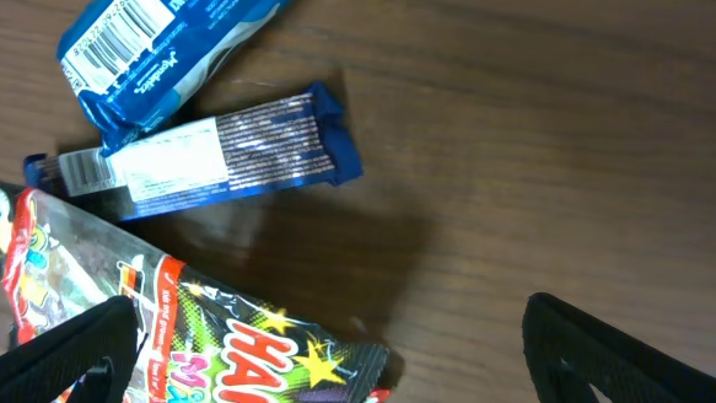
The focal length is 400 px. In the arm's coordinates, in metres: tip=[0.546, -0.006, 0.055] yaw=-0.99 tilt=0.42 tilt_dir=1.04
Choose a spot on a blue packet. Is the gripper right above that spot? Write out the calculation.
Blue packet: pixel (178, 10)
Going straight down, the gripper lands at: (356, 259)
Error right in the image: about -0.049 m
Error up in the image: about 0.085 m
Image right, in the arm's axes = (cos(yaw), sin(yaw)) = (cos(-0.99), sin(-0.99)) = (0.549, -0.836)
Image up, in the arm's axes = (-sin(yaw), cos(yaw)) = (0.836, 0.549)
Move = error right * image right + error up * image up = -0.049 * (0.549, -0.836) + 0.085 * (0.836, 0.549) = (0.044, 0.088) m
New position = tip + move = (0.546, -0.006) + (0.044, 0.088) = (0.590, 0.082) m
Length of the move = sqrt(0.044^2 + 0.088^2) = 0.098 m
Lined up (within 0.02 m)? 0.098 >= 0.02, so no
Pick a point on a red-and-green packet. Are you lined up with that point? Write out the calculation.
Red-and-green packet: pixel (231, 353)
Going straight down, the gripper lands at: (356, 259)
Error right in the image: about -0.036 m
Error up in the image: about -0.023 m
Image right, in the arm's axes = (cos(yaw), sin(yaw)) = (cos(-0.99), sin(-0.99)) = (0.549, -0.836)
Image up, in the arm's axes = (-sin(yaw), cos(yaw)) = (0.836, 0.549)
Move = error right * image right + error up * image up = -0.036 * (0.549, -0.836) + (-0.023) * (0.836, 0.549) = (-0.039, 0.017) m
New position = tip + move = (0.546, -0.006) + (-0.039, 0.017) = (0.507, 0.011) m
Length of the move = sqrt((-0.039)^2 + 0.017^2) = 0.043 m
Lined up (within 0.02 m)? 0.043 >= 0.02, so no
